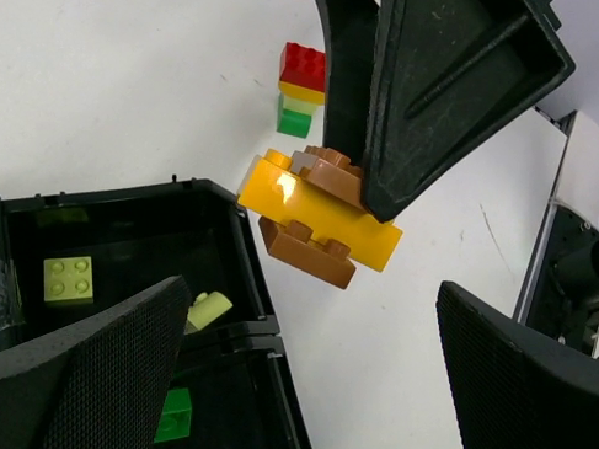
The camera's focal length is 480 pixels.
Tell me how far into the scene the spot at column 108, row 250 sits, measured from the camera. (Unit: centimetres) Approximately 39.5 centimetres.
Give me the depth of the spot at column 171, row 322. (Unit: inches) Somewhere near 5.4 inches.
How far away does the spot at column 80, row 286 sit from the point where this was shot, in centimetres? Looks like 35.9 centimetres.
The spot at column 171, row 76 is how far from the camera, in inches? The depth is 19.1 inches.
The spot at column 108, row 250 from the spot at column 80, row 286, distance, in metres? 0.044 metres
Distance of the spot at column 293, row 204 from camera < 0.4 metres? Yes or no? yes
